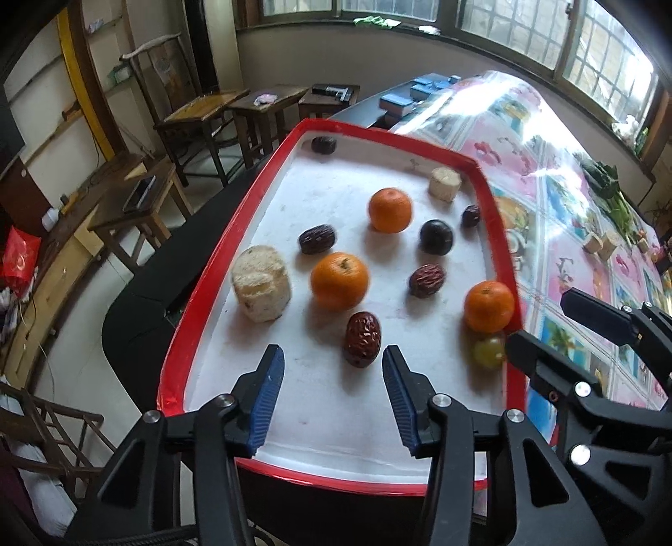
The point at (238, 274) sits 14.3 cm from the camera.
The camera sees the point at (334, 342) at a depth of 15.5 cm.
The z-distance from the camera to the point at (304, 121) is 23.3 cm.
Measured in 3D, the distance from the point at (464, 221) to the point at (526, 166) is 22.4 cm.
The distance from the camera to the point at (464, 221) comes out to 21.0 cm.
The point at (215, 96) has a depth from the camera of 108.2 cm.
